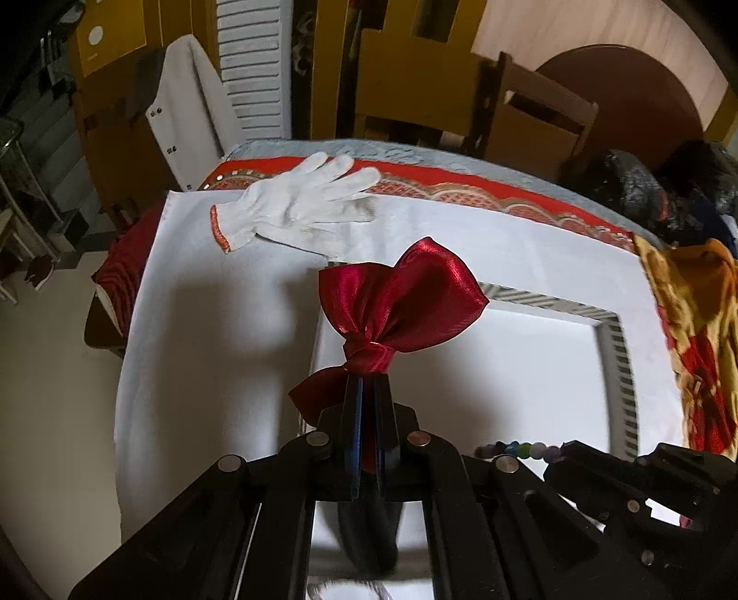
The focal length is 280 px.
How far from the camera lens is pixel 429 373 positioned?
0.219 meters

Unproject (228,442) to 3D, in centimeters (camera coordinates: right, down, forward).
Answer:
(-10.5, 9.8, 17.6)

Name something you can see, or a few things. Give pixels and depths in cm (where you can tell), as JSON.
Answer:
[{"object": "striped tray", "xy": [614, 333]}, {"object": "white work glove", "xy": [295, 203], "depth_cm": 27.2}, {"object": "red satin bow", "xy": [401, 300], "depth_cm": 12.6}]

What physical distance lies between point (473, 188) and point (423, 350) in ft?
0.829

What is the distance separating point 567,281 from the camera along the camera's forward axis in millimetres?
297

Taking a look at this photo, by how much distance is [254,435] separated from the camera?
18.2cm

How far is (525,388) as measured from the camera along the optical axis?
0.223 metres

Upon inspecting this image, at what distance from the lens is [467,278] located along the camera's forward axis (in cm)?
11.7

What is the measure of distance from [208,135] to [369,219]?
23.42 inches

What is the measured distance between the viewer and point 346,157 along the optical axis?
1.000ft

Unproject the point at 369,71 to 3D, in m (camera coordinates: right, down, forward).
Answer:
(-0.001, -0.623, 0.549)

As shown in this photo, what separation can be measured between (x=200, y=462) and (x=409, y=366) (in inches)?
7.23

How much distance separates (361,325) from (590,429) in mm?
274

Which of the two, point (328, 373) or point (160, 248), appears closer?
point (328, 373)

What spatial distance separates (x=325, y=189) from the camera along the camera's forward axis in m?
0.289

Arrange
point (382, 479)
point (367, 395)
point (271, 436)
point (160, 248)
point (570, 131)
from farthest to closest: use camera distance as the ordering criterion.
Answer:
point (570, 131)
point (160, 248)
point (271, 436)
point (367, 395)
point (382, 479)

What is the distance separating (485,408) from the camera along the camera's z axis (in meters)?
0.211

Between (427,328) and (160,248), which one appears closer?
(427,328)
